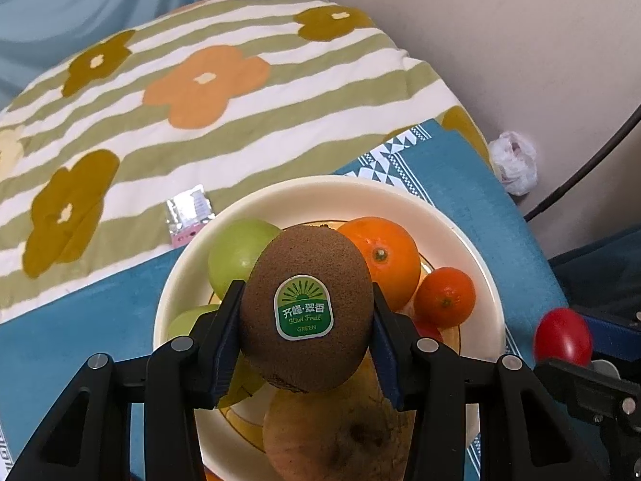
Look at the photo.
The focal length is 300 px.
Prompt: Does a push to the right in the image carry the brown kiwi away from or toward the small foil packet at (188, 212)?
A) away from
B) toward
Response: A) away from

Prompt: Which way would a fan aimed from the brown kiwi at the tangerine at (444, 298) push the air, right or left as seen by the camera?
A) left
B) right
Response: B) right

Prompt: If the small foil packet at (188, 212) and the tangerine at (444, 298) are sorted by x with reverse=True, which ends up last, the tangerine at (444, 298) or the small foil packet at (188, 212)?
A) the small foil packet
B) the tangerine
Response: A) the small foil packet

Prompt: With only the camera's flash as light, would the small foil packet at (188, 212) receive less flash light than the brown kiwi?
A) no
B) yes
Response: B) yes

